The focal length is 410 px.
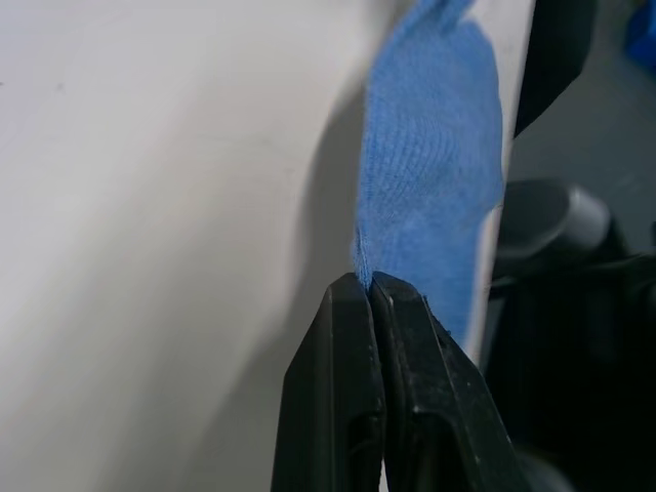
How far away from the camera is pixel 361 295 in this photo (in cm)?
7.8

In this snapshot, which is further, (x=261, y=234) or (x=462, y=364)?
(x=261, y=234)

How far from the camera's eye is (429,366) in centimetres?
6.3

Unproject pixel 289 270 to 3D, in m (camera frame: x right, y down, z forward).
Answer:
(-0.015, 0.010, 0.143)

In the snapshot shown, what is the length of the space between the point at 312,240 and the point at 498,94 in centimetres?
9.7

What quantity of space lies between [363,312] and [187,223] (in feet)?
0.296

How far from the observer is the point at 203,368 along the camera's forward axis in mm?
121

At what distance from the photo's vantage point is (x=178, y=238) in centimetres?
13.8

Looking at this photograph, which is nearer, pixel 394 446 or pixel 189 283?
pixel 394 446

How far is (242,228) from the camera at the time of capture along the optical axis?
146 millimetres

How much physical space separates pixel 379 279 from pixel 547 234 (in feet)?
1.103

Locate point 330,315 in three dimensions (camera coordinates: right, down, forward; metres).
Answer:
(0.000, 0.013, 0.073)

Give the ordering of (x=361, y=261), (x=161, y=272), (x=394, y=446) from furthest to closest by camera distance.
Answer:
1. (x=161, y=272)
2. (x=361, y=261)
3. (x=394, y=446)

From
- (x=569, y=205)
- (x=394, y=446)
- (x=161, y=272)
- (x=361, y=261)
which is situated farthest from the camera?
(x=569, y=205)

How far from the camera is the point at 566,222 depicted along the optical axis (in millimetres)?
362

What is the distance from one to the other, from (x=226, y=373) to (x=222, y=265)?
1.41 inches

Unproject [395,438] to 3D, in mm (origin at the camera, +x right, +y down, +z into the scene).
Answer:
(10, 30, 61)

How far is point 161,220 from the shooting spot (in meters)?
0.139

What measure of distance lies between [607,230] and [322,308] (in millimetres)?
401

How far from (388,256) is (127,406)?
0.282ft

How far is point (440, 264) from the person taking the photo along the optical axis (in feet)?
0.420

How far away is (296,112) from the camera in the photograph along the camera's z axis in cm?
17.5
